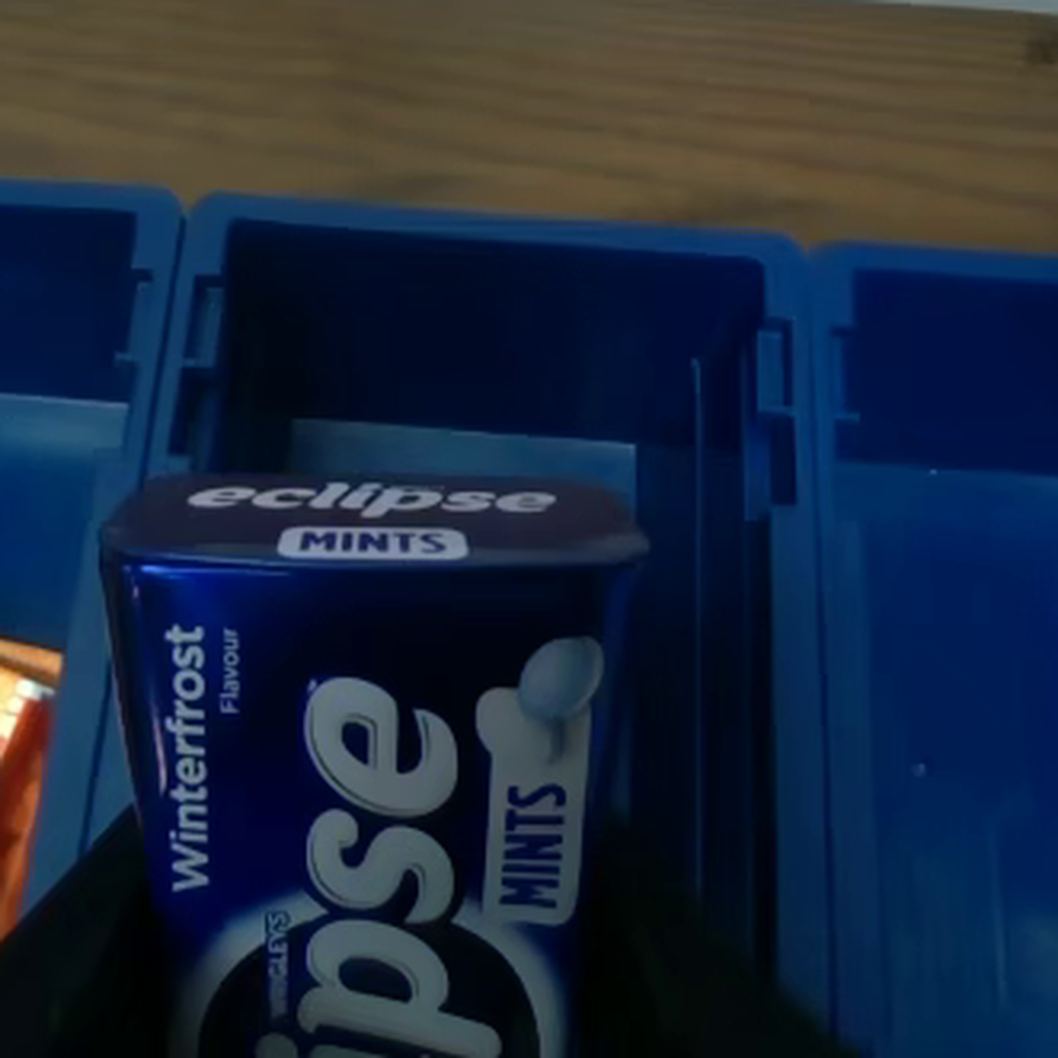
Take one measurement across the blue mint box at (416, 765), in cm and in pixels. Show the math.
Actual size ~ 3.0 cm
Edges: (129, 765), (602, 765)
Size in the image = 602 - 129 = 473 px
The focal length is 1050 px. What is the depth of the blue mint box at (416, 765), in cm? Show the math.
Distance from the camera = focal length * actual size / size in the image = 1050 * 3.0 / 473 = 6.7 cm
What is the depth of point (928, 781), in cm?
21.7
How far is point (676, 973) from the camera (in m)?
0.063
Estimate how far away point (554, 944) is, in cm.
6.8
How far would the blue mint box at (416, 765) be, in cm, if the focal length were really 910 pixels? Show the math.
Distance from the camera = focal length * actual size / size in the image = 910 * 3.0 / 473 = 5.8 cm
